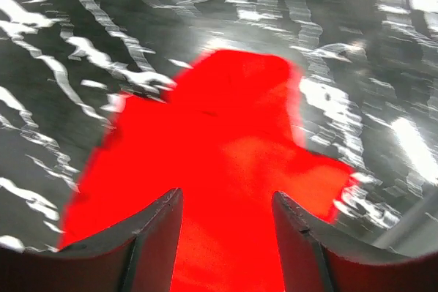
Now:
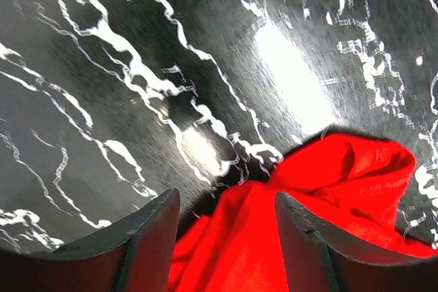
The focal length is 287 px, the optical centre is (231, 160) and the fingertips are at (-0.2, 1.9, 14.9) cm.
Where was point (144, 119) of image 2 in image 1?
[16, 58]
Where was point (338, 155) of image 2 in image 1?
[223, 74]
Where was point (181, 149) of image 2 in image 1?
[63, 86]
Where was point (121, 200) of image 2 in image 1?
[10, 150]
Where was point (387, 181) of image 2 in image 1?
[275, 93]
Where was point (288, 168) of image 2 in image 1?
[179, 93]
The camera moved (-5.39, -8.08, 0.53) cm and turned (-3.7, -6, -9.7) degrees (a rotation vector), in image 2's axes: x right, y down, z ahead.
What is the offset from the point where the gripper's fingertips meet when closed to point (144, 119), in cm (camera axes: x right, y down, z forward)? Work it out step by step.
In image 1: (16, 58)
Lens distortion: small
With the camera's turn undone = (16, 58) rotated by (3.7, 6, 9.7) degrees = (75, 13)
Disparity in y = 13 - 119 = -106 px
Pixels from centre = 13 - 160 = -147 px
Depth = (focal length × move down - pixels from centre × move ahead) / disparity = (287 × (-8.08) - (-147) × 0.53) / (-106) = (-2318.96 - (-77.91)) / (-106) = -2241.05 / (-106) = 21.1 cm
Right of the camera = (x - centre x) × depth / focal length = (144 - 231) × 21.1 / 287 = -6.4 cm
Down from the camera = (y - centre y) × depth / focal length = (119 - 160) × 21.1 / 287 = -3.0 cm
From the fingertips = (right, down, depth) - fingertips = (-6.4, -3.0, 21.1) - (-0.2, 1.9, 14.9) = (-6.2, -4.9, 6.2) cm
Between the fingers? no
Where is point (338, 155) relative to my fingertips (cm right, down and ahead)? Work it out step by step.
In image 1: (223, 74)
Lens distortion: small
With the camera's turn undone = (223, 74) rotated by (3.7, 6, 9.7) degrees = (270, 55)
Disparity in y = 55 - 155 = -100 px
Pixels from centre = 55 - 160 = -105 px
Depth = (focal length × move down - pixels from centre × move ahead) / disparity = (287 × (-8.08) - (-105) × 0.53) / (-100) = (-2318.96 - (-55.65)) / (-100) = -2263.31 / (-100) = 22.6 cm
Right of the camera = (x - centre x) × depth / focal length = (338 - 231) × 22.6 / 287 = 8.4 cm
Down from the camera = (y - centre y) × depth / focal length = (155 - 160) × 22.6 / 287 = -0.4 cm
From the fingertips = (right, down, depth) - fingertips = (8.4, -0.4, 22.6) - (-0.2, 1.9, 14.9) = (8.6, -2.3, 7.7) cm
Between the fingers? no
